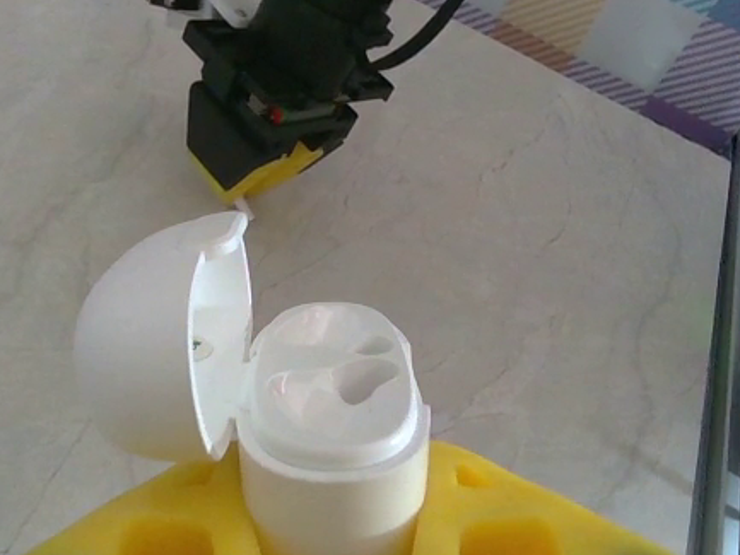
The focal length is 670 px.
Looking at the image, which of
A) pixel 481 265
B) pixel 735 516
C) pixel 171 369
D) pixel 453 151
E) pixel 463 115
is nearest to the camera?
pixel 171 369

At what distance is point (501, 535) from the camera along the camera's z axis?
0.071m

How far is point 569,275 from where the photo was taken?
17.55 inches

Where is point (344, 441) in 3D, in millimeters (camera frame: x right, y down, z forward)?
(-3, 16, 66)

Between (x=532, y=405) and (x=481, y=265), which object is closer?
(x=532, y=405)

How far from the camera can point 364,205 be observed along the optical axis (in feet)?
1.409

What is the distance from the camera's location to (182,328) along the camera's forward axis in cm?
6.3

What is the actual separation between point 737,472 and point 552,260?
0.158m

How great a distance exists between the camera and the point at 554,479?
1.124 feet

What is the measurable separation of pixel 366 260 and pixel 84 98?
8.30 inches

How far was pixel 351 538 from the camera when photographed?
0.221 feet

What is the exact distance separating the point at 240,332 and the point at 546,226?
406 millimetres

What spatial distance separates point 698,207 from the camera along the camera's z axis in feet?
1.795

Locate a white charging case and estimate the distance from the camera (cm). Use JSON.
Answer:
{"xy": [334, 475], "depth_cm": 6.5}

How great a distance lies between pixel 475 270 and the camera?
421 mm

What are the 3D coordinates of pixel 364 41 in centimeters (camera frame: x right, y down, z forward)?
(-0.2, -11.0, 30.6)

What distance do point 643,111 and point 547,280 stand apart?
14.16 inches

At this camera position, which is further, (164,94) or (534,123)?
(534,123)
